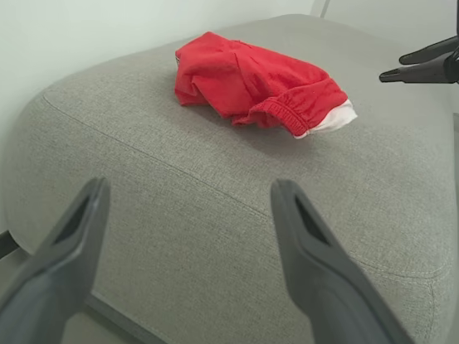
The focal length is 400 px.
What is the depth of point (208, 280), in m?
0.433
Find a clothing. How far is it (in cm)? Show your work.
Position in the image: (267, 89)
Edge pixels: (178, 65), (353, 117)
Size in pixels = √((353 − 178)² + (117 − 65)²) = 183 px
Physical size ≈ 20.2 cm
Distance from the camera = focal length × physical size ÷ size in pixels = 400 × 20.2 ÷ 183 = 44.2 cm
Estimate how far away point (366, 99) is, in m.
0.629
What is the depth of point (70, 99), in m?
0.492
